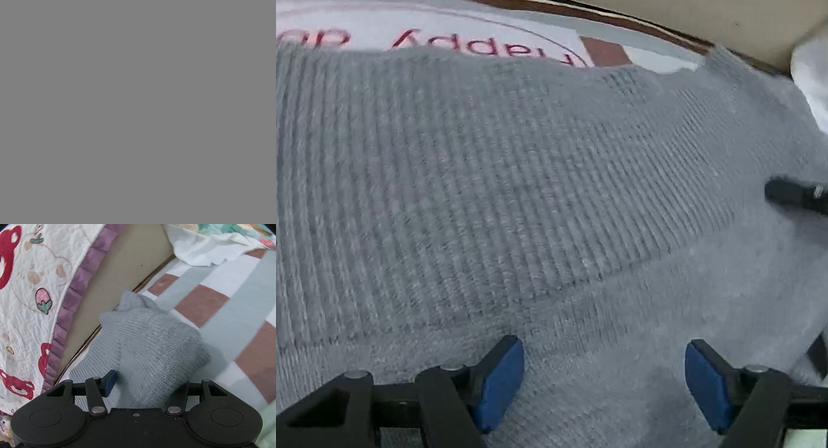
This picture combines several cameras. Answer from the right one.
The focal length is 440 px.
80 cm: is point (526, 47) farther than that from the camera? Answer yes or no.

No.

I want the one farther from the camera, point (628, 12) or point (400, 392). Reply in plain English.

Given point (628, 12) and point (400, 392), the farther one from the lens is point (628, 12).

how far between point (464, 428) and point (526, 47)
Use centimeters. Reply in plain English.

Measured in 3D, the distance from point (464, 428) to point (526, 47) is 29.4 cm.

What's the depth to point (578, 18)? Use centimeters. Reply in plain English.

Looking through the camera, point (578, 18) is about 37.6 cm away.

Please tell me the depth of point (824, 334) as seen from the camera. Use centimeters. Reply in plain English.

The distance between the lens and point (824, 334) is 26.0 cm.

